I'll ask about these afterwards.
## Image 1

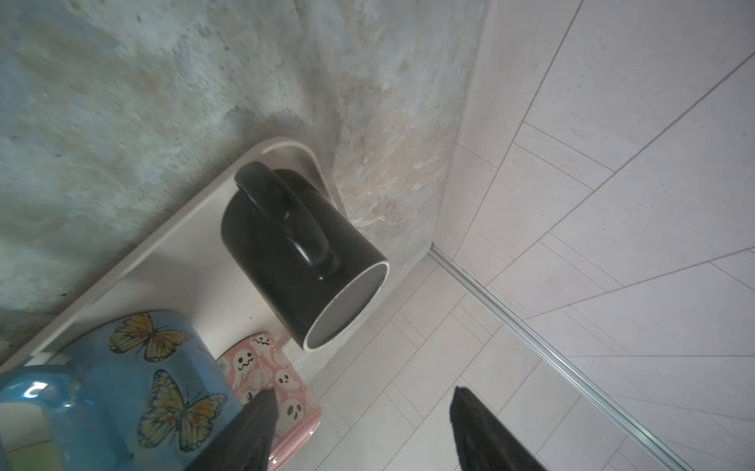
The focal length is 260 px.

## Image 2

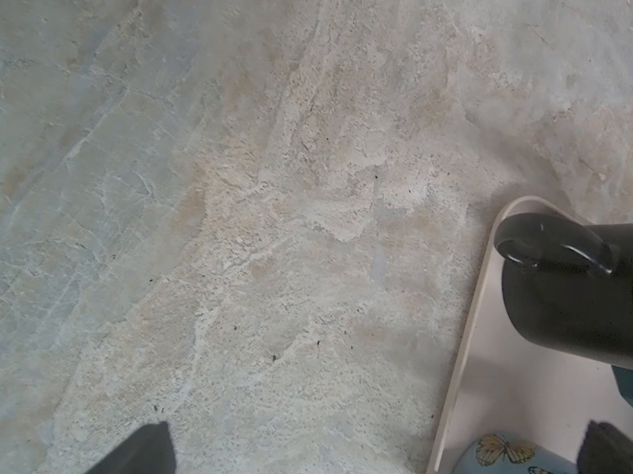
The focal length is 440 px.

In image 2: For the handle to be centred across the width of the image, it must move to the left.
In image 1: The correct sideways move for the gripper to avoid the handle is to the right.
